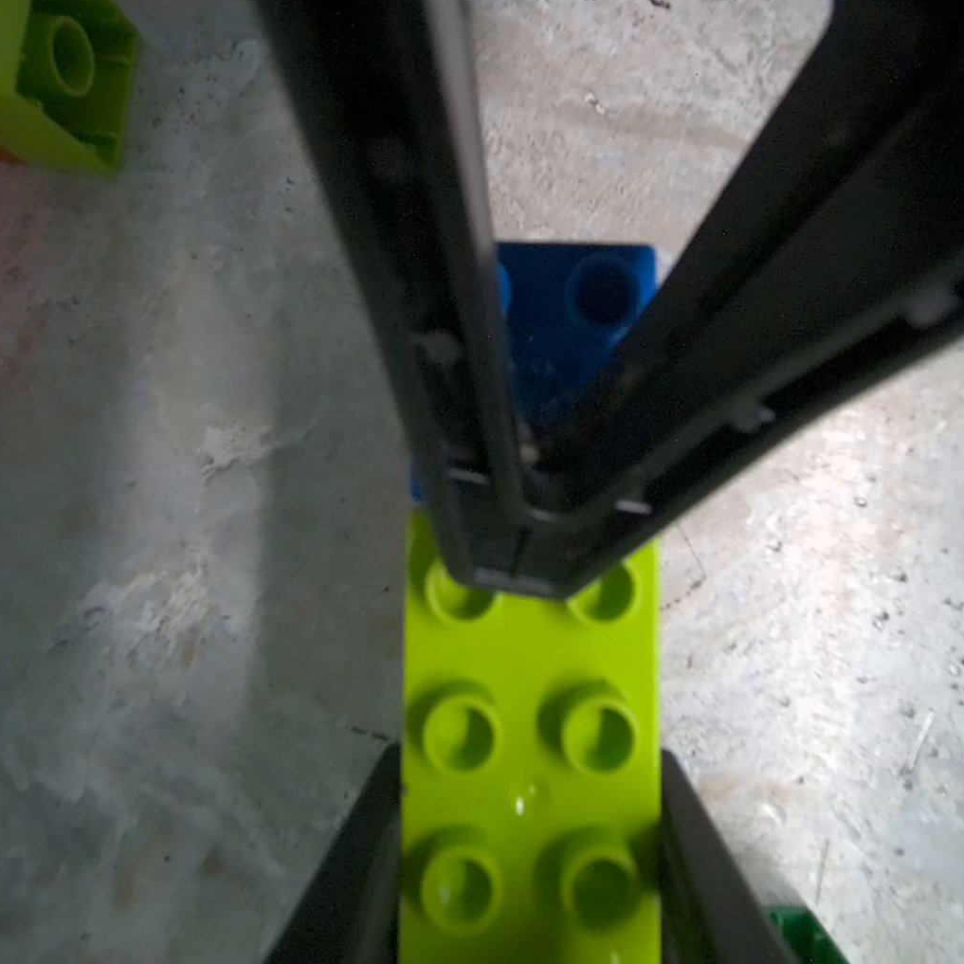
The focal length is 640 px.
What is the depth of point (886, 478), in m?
0.14
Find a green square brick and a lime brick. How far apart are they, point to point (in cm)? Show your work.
Green square brick: pixel (18, 49), depth ≈ 10.9 cm
Lime brick: pixel (530, 733), depth ≈ 7.9 cm
Offset across the image ≈ 12.8 cm
Depth offset = 10.9 - 7.9 = 3.0 cm
Total distance = √(offset across the image² + depth offset²) = √(12.8² + 3.0²) = 13.1 cm
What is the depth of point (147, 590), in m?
0.13
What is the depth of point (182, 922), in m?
0.13
